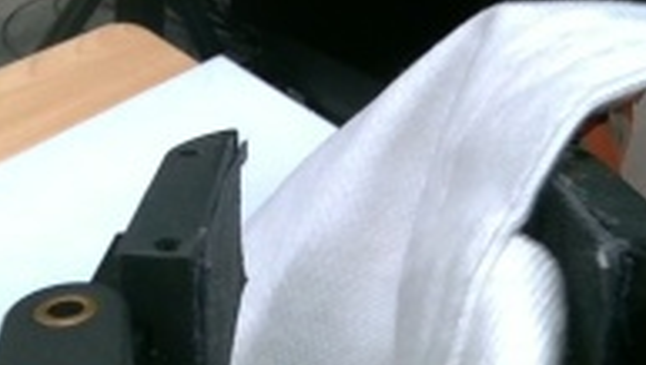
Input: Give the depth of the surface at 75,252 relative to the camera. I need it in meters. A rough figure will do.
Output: 0.36 m or so.
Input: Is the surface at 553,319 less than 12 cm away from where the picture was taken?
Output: yes
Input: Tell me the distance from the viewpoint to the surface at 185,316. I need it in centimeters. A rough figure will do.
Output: Depth: 7 cm.
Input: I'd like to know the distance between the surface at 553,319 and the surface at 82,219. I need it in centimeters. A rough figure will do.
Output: 33 cm or so.
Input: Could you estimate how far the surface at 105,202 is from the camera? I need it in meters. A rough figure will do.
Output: 0.39 m, roughly.
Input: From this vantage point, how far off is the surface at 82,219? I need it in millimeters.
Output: It's about 376 mm away.
